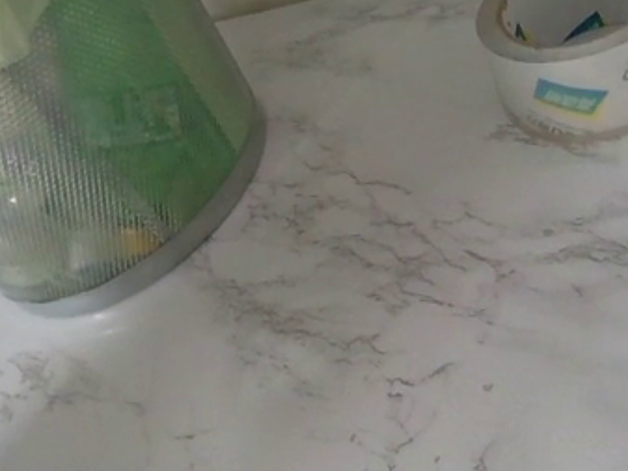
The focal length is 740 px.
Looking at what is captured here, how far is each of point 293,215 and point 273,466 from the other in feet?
0.499

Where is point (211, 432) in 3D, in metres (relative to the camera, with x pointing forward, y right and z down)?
(0.333, -0.047, 0.091)

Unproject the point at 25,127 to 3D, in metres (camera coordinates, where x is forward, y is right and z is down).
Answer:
(0.348, -0.136, -0.051)

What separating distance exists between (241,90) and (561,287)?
0.783ft

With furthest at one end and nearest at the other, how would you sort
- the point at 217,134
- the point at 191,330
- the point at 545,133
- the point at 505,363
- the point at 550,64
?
1. the point at 217,134
2. the point at 191,330
3. the point at 545,133
4. the point at 550,64
5. the point at 505,363

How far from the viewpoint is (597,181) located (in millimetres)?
330

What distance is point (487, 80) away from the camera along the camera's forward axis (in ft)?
1.353

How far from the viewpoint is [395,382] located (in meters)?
0.306

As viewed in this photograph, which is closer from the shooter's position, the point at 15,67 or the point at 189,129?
the point at 15,67

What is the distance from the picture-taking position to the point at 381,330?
1.077ft

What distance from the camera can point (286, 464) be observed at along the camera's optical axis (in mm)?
303

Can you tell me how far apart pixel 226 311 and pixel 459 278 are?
0.125 meters

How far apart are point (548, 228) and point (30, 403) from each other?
29.2 centimetres

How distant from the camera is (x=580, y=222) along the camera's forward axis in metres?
0.319

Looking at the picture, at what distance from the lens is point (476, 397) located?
0.932ft

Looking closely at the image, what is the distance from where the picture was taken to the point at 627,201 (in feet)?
1.032

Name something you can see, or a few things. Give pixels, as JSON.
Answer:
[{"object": "tape roll", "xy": [599, 21]}]

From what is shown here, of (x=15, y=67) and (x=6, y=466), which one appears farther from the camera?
(x=6, y=466)
